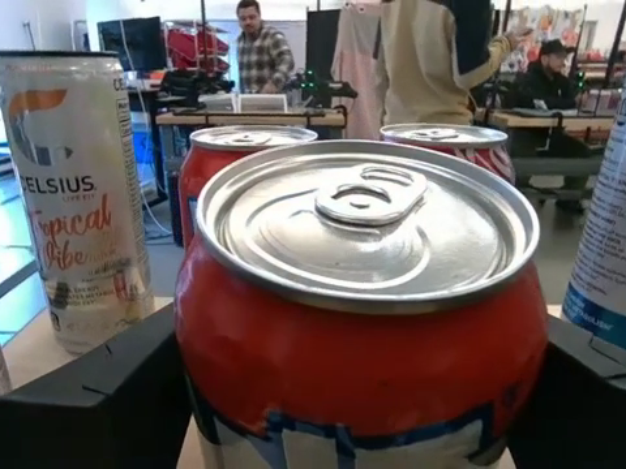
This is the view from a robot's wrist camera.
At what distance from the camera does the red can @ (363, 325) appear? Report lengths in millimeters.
59 mm
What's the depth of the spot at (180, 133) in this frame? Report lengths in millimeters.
3007 mm
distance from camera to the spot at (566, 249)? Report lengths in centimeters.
292.2 cm
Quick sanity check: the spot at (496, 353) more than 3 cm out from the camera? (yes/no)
Yes
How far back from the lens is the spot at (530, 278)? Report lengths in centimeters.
7.2 cm
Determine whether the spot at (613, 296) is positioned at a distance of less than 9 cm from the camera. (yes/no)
No
